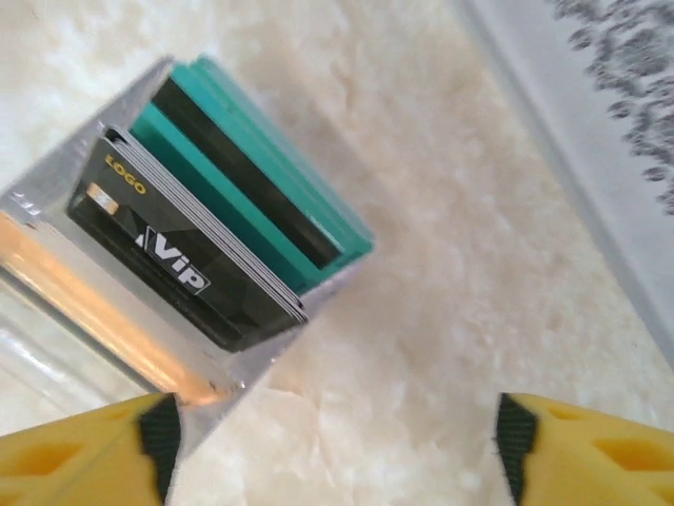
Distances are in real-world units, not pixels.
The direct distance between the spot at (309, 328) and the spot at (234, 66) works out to one hundred forty-three millimetres.
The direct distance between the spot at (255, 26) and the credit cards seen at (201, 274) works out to one hundred fifty-three millimetres.
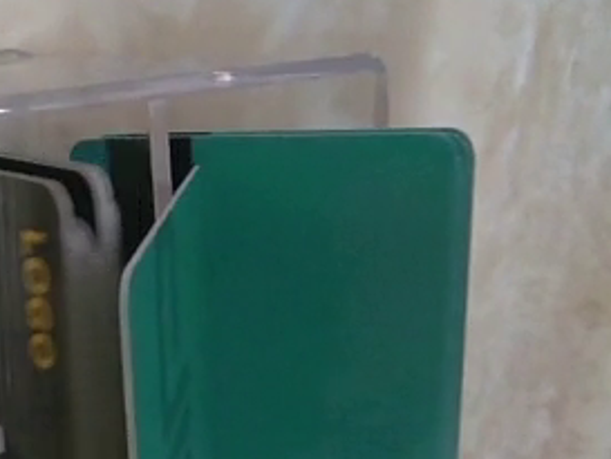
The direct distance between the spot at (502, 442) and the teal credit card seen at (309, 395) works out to one hundred eighty-six millimetres.
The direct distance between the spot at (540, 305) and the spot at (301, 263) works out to one hundred eighty-seven millimetres.
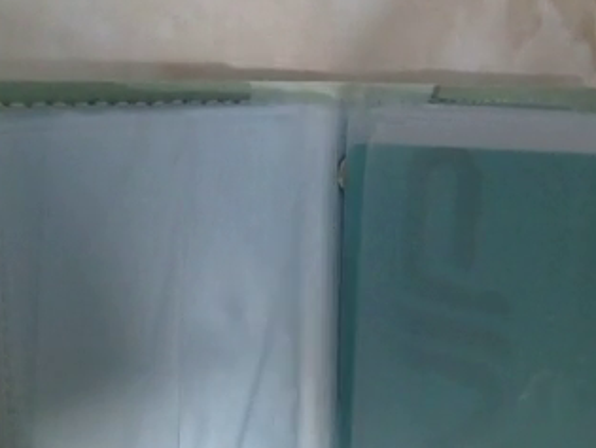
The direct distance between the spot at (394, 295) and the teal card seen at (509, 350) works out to twenty-two millimetres.
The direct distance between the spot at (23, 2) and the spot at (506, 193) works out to seventy-six millimetres.
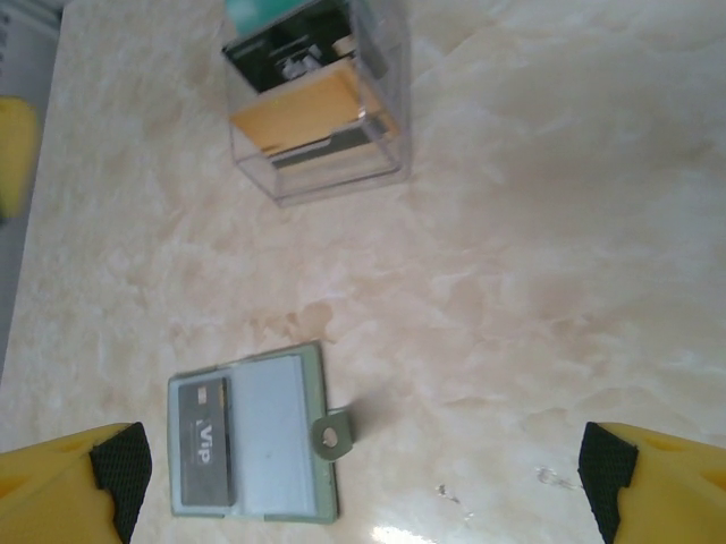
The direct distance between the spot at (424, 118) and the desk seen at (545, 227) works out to ninety-nine millimetres.
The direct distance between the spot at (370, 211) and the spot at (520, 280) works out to one hundred two millimetres.
